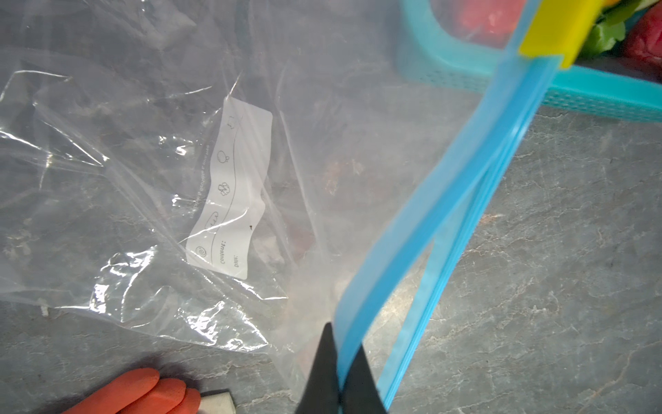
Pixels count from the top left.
Measure the straight-line distance from the zip-top bag at (143, 179) to point (340, 116).

7.0 inches

Could you estimate how far point (459, 278) is from the camera?

9.8 inches

Give an estimate of the distance between point (81, 191) and point (106, 313).

3.9 inches

dist point (459, 278) to point (115, 303)?

13.0 inches

Point (605, 243) further away than point (314, 96)? Yes or no?

Yes

Estimate depth: the zip-top bag at (143, 179).

7.8 inches

Along the viewing direction, how far away is point (115, 303)?

8.0 inches

How far into the scene is point (81, 191), counting from the camera?

7.6 inches

